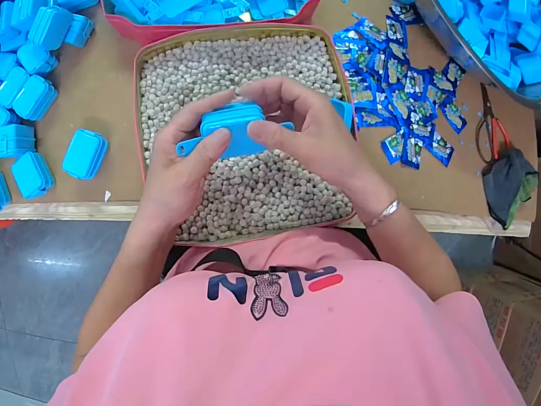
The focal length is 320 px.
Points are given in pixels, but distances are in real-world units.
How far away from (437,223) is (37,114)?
2.012 ft

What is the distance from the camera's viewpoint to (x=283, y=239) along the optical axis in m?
0.340

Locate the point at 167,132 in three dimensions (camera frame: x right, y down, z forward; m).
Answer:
(-0.092, -0.066, 0.280)

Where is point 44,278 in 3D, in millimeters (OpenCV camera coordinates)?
(-943, 302, 1090)

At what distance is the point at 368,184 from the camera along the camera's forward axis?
0.294 meters

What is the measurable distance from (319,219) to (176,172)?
0.187 metres

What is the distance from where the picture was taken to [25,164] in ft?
1.116

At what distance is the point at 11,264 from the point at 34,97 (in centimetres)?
115.4

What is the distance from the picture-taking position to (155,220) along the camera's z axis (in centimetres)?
28.7

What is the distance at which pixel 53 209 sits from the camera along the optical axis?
1.307ft

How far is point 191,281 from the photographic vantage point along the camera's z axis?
252mm

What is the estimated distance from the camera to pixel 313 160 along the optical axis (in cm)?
28.3

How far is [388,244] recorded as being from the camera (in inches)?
12.93

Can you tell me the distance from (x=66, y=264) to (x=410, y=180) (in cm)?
122.5

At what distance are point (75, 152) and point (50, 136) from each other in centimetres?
8.8

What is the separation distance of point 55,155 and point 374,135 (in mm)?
448

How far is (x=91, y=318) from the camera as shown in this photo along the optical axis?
1.018ft

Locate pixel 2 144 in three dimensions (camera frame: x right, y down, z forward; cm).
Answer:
(-34.8, -9.1, 31.4)
